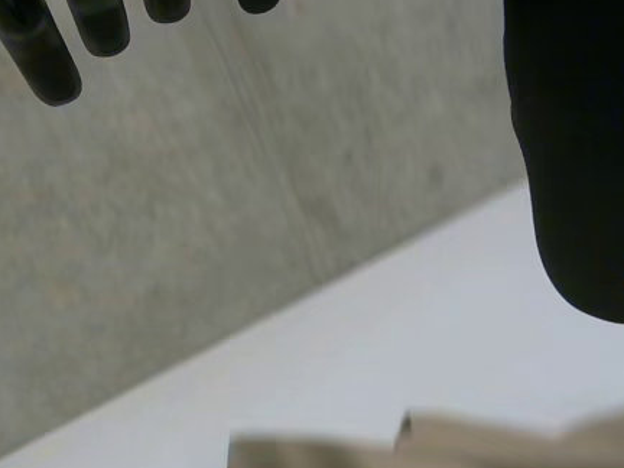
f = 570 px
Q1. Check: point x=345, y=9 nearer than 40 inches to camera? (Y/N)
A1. Y

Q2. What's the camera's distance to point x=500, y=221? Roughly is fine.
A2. around 30 inches

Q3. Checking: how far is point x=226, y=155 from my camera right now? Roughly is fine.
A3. around 28 inches

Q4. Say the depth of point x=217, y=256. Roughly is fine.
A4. around 29 inches

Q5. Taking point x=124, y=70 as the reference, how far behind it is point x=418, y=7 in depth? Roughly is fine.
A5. around 5 inches

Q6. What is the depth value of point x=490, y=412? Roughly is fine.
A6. around 18 inches

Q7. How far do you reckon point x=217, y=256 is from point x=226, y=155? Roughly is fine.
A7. around 5 inches

